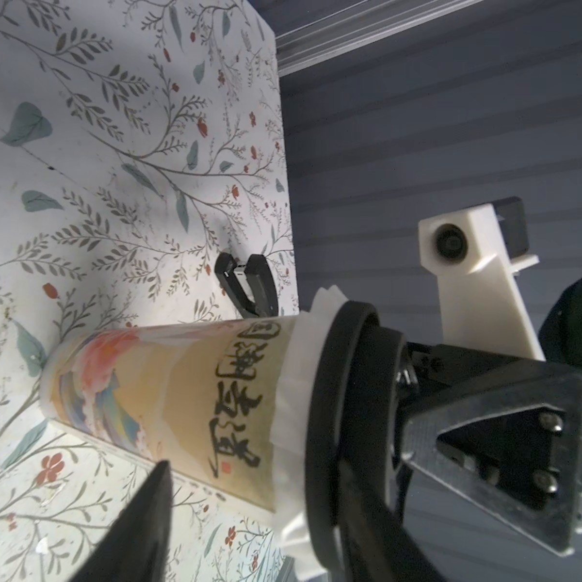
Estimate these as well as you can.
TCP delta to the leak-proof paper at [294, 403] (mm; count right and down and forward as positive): [13, -17, 10]
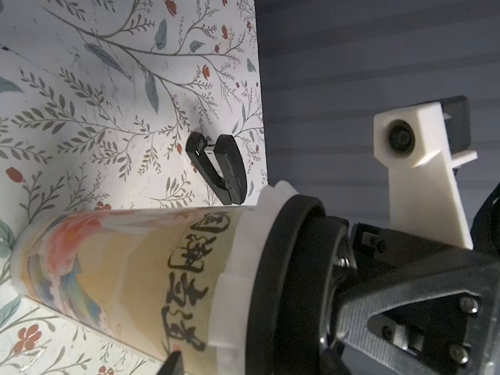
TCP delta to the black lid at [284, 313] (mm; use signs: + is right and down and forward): [11, -17, 4]
